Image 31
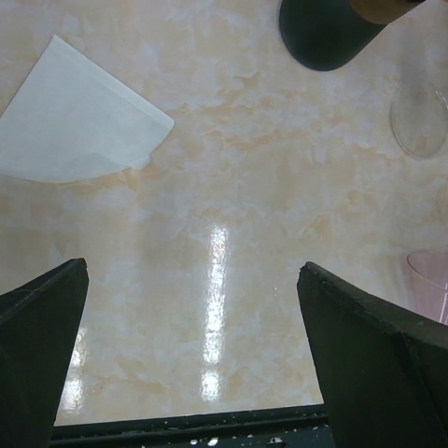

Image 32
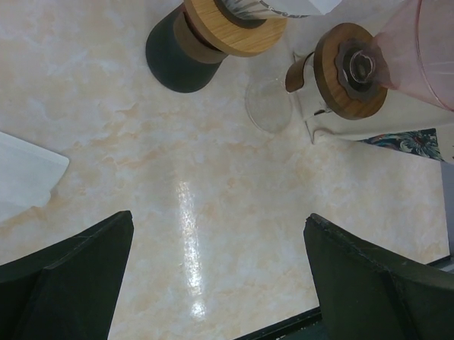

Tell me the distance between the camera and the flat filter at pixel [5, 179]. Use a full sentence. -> The depth of the flat filter at pixel [5, 179] is 28.7 cm.
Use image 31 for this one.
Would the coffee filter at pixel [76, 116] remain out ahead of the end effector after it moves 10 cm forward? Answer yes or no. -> yes
